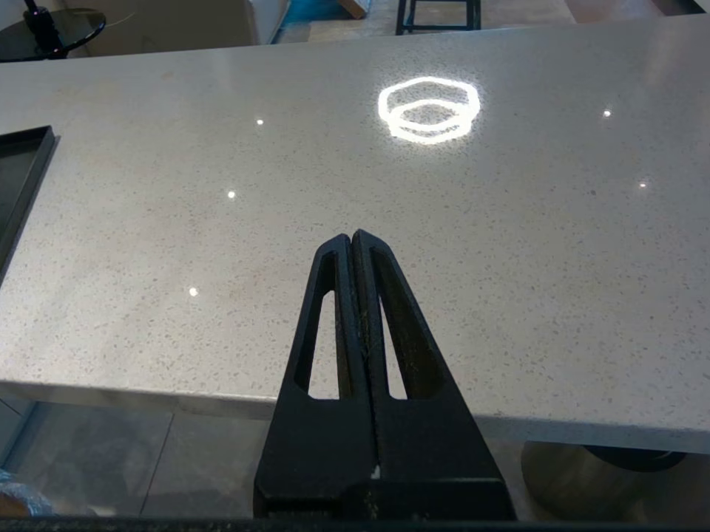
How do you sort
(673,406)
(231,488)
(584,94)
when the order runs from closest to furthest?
(673,406), (584,94), (231,488)

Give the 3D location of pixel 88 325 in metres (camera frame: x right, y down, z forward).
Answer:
(-0.230, 0.051, 0.389)

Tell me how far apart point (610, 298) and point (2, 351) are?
0.500 m

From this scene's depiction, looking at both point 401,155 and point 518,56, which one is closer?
point 401,155

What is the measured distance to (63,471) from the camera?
109.7 cm

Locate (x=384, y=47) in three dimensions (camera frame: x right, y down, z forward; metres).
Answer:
(0.042, -0.319, 0.697)

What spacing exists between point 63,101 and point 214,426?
82.3cm

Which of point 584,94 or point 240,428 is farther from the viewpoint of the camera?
point 240,428

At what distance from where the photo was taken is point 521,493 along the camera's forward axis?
1042mm

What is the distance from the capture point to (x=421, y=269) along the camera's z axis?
413 millimetres

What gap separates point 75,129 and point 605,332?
2.159ft

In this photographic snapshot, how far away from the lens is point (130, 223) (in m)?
0.475

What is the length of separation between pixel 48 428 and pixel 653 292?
4.453 ft

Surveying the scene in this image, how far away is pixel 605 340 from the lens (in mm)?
360

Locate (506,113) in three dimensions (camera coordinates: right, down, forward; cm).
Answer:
(17.4, -17.6, 56.2)

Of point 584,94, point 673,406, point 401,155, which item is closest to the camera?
point 673,406

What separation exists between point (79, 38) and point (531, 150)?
156.5cm

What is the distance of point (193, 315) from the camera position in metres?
0.391

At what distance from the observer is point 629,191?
1.523ft

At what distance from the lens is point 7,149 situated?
577 mm

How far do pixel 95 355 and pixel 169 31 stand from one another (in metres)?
2.141

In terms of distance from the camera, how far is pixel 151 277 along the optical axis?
42.3cm

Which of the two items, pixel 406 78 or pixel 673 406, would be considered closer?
pixel 673 406
